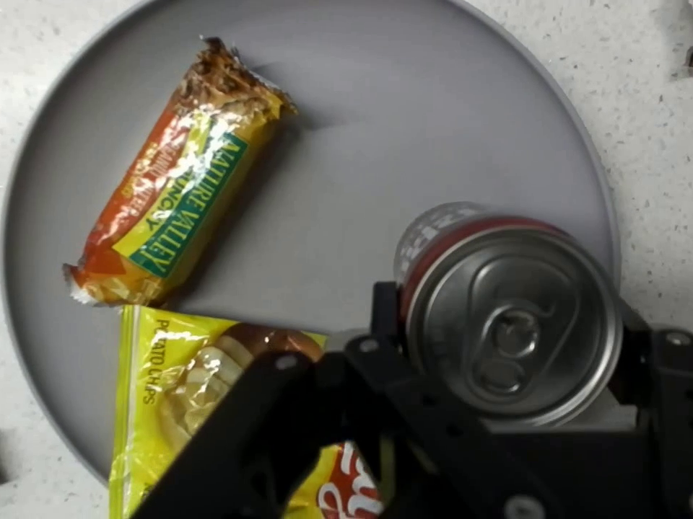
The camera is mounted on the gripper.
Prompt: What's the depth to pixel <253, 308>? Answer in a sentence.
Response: The distance between the lens and pixel <253, 308> is 24.7 centimetres.

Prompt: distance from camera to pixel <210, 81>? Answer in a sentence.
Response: The distance from the camera to pixel <210, 81> comes out to 21.0 centimetres.

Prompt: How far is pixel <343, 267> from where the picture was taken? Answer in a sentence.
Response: In camera coordinates, pixel <343, 267> has a depth of 24.0 centimetres.

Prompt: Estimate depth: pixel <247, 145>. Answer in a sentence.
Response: The photo places pixel <247, 145> at a depth of 20.9 centimetres.

